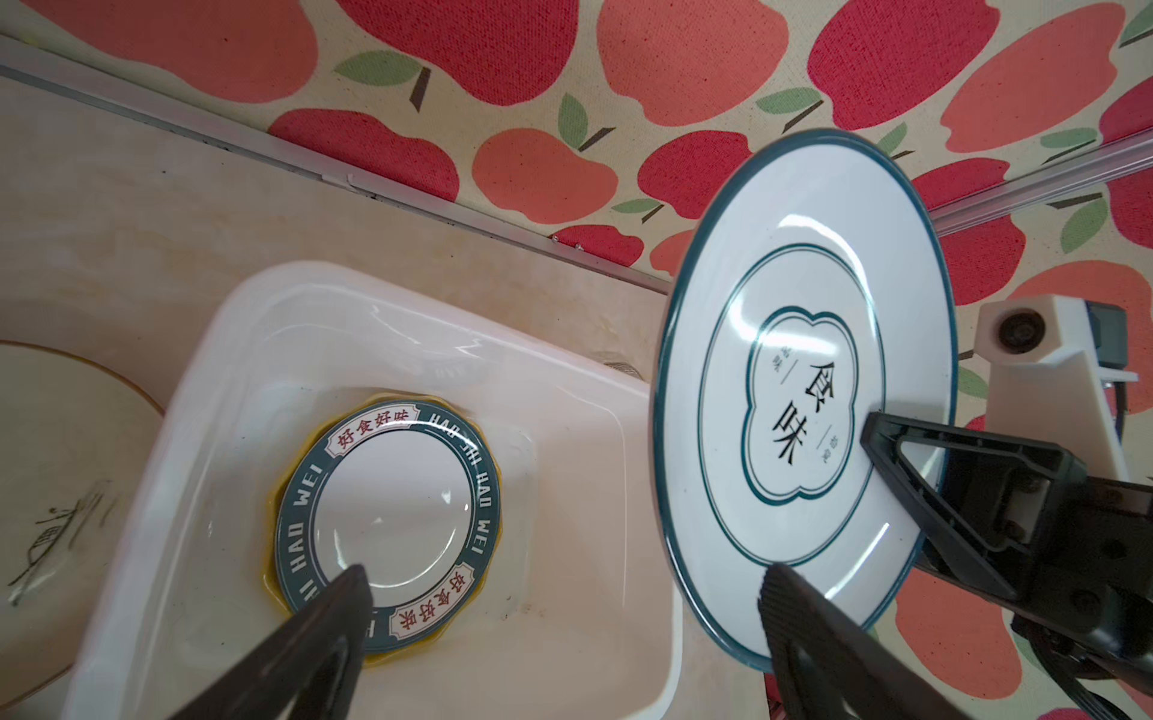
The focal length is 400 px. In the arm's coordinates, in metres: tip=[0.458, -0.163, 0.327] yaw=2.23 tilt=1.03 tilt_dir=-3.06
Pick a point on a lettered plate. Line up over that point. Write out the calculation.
Lettered plate: pixel (390, 503)
Where the gripper would land: (310, 528)
Gap right in the image ≈ 0.055 m
Gap up in the image ≈ 0.016 m
Image right, in the arm's axes = (cos(yaw), sin(yaw)) = (cos(2.23), sin(2.23)) = (-0.612, 0.790)
Image up, in the arm's axes = (-sin(yaw), cos(yaw)) = (-0.790, -0.612)
Move = gap right × image right + gap up × image up = 0.055 × (-0.612, 0.790) + 0.016 × (-0.790, -0.612) = (-0.046, 0.034) m
Target = tip + move = (0.458, -0.163) + (-0.046, 0.034) = (0.412, -0.129) m
Length of the move = √((-0.046)² + 0.034²) = 0.057 m
Already lined up (within 0.02 m)? 0.057 ≥ 0.02, so no
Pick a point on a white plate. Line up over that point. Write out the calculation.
White plate: pixel (811, 333)
Where the gripper would land: (310, 528)
Gap right in the image ≈ 0.102 m
Gap up in the image ≈ 0.076 m
Image right, in the arm's axes = (cos(yaw), sin(yaw)) = (cos(2.23), sin(2.23)) = (-0.612, 0.790)
Image up, in the arm's axes = (-sin(yaw), cos(yaw)) = (-0.790, -0.612)
Move = gap right × image right + gap up × image up = 0.102 × (-0.612, 0.790) + 0.076 × (-0.790, -0.612) = (-0.122, 0.034) m
Target = tip + move = (0.458, -0.163) + (-0.122, 0.034) = (0.336, -0.129) m
Length of the move = √((-0.122)² + 0.034²) = 0.127 m
Already lined up (within 0.02 m)? 0.127 ≥ 0.02, so no
